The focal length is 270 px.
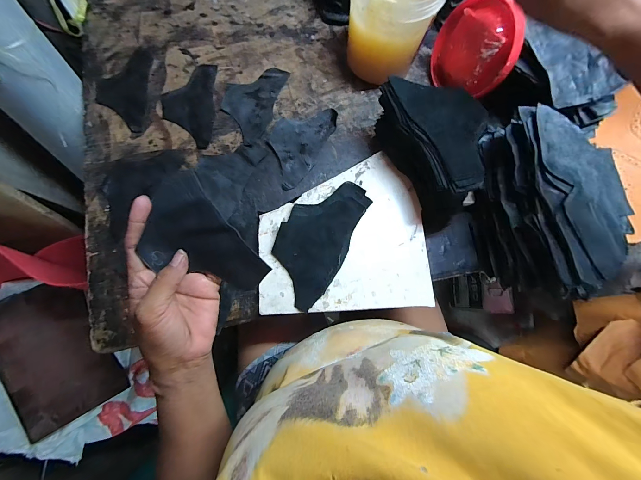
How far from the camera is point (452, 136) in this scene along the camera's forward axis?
12.39 inches

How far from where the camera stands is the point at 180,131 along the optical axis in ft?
1.366

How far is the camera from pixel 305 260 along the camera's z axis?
0.345 metres

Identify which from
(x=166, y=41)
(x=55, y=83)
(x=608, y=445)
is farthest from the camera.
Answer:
(x=166, y=41)

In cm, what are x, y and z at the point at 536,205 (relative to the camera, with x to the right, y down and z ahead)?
(23.6, -3.8, 29.8)

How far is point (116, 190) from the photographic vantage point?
1.270 feet

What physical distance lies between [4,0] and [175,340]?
18.78 inches

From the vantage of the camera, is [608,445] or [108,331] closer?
[608,445]

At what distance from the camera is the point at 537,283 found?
309 mm

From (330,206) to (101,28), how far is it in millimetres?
502

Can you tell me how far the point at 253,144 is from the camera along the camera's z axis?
0.409 m

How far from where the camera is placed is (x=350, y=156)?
16.32 inches

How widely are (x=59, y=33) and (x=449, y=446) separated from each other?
78.7cm

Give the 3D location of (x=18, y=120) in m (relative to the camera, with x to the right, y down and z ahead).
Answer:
(-0.482, -0.190, 0.434)

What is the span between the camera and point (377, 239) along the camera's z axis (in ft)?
1.188

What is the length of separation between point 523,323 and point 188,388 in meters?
1.286

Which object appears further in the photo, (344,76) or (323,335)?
(344,76)

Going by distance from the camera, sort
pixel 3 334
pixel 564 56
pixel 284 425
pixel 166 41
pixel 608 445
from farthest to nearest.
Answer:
1. pixel 3 334
2. pixel 166 41
3. pixel 564 56
4. pixel 284 425
5. pixel 608 445

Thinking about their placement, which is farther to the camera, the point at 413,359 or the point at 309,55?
the point at 309,55

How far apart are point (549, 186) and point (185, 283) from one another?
1.293ft

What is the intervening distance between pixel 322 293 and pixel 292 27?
1.482 ft

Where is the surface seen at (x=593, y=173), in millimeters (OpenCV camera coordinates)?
(305, -75, 305)

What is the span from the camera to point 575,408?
0.514 ft
